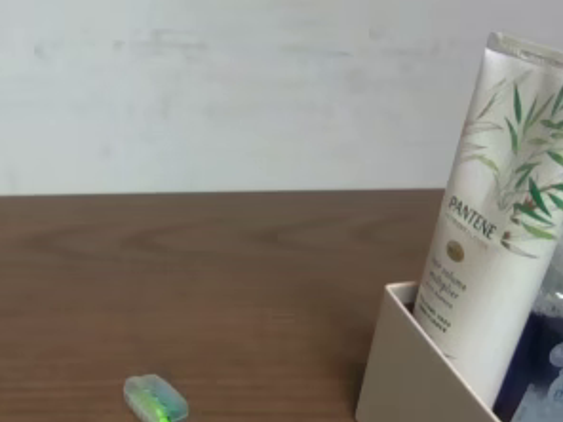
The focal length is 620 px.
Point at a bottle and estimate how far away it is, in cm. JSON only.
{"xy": [544, 95], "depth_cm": 22.8}
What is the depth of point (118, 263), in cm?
50.0
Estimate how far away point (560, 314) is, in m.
0.295
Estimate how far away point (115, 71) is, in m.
0.556
